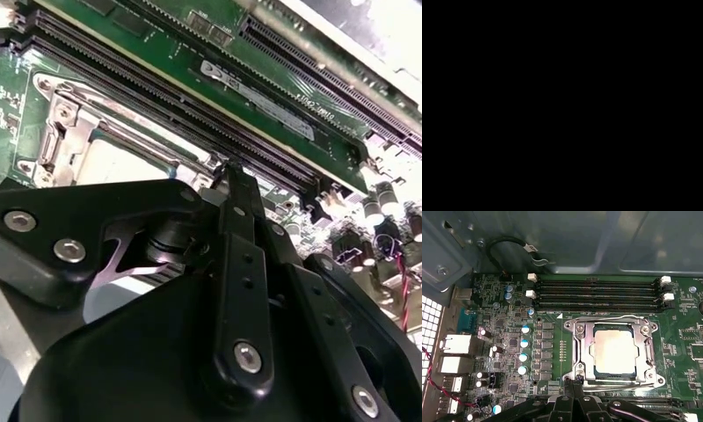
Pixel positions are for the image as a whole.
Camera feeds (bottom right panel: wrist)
Input: Depth check: which is nearer the camera, pixel 525,290 or pixel 512,405?
Output: Pixel 512,405.
Input: how far away is the cpu at 615,351 from the camera in this shot
(in inches) Round it. Write numbers in words.
Output: Seven inches.
Input: What's the 3D distance pixel 525,290 to pixel 451,340? (in inches) Round it. Write numbers in words.
Output: Four inches.
Input: Give the depth of pixel 518,265 relative to the camera. (in inches) Round it. Write numbers in words.
Output: Eight inches.
Input: Depth estimate for pixel 567,352, please. (in inches) Round it. Write numbers in words.
Output: Seven inches.
Input: Please compute the straight-line distance between pixel 518,265 and pixel 698,347. (in inches) Round it. Write numbers in words.
Output: Nine inches.
Input: How far is it from pixel 512,405 over to the cpu at 615,351? (in inches) Round it. Write numbers in words.
Output: Five inches.
